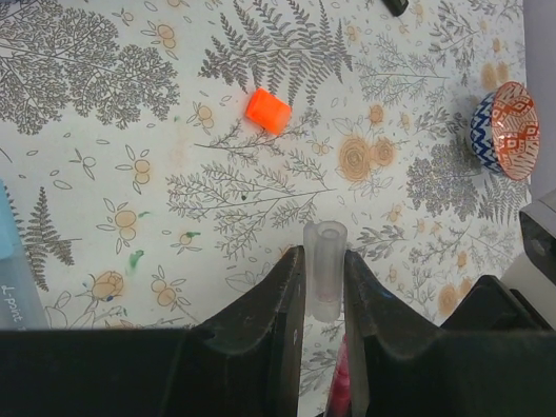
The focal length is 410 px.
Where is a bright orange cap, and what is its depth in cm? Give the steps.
Pixel: (266, 111)
Endpoints: (251, 100), (286, 123)
Size in pixels = √((286 - 251)² + (123 - 100)²) = 42 px
Physical size ≈ 3.2 cm
Distance from the camera = focal length · physical size / size in pixels = 410 · 3.2 / 42 = 31.2 cm
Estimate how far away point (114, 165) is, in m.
0.27
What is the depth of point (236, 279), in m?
0.32
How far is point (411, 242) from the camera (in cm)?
45.2
